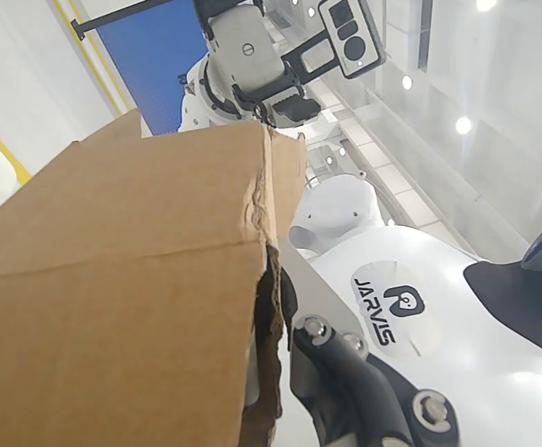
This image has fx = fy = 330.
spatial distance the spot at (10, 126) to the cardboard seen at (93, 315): 1.9m
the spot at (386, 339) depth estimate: 0.3m
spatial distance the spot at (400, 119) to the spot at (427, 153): 0.9m
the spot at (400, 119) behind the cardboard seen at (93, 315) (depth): 6.3m
